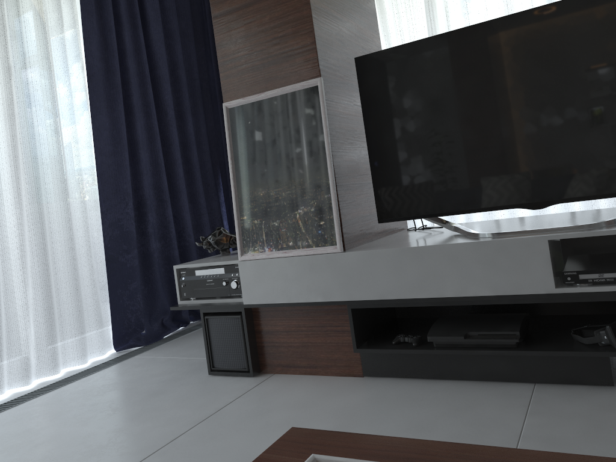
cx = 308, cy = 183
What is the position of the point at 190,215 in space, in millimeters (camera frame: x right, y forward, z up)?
(-858, 3876, -234)

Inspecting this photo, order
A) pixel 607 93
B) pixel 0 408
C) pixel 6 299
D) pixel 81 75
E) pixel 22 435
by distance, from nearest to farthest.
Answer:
1. pixel 607 93
2. pixel 22 435
3. pixel 0 408
4. pixel 6 299
5. pixel 81 75

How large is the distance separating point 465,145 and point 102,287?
2.26 metres

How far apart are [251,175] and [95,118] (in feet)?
4.65

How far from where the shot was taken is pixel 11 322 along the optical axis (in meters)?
2.63

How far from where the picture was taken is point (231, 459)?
1.56 meters

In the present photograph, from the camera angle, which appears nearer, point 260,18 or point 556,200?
point 556,200

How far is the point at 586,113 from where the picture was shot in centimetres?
183

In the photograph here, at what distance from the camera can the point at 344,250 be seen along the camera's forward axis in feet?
6.97

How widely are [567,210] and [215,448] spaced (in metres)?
2.38

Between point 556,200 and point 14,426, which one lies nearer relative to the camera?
point 556,200

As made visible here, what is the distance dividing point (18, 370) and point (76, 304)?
0.42 meters

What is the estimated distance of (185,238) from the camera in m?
3.70

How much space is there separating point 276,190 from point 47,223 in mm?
1455

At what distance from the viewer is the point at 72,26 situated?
3.16 metres

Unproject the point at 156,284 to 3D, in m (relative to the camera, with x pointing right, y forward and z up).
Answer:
(-0.98, 3.44, -0.66)

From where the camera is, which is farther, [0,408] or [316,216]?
[0,408]

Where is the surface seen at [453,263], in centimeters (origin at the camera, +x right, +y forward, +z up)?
(51, 186, -28)

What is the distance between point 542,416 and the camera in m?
1.56

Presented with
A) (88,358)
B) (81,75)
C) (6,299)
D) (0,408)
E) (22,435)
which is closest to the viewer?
(22,435)

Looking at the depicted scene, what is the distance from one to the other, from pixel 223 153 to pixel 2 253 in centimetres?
184

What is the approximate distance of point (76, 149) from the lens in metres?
3.07

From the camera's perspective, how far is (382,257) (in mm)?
1985
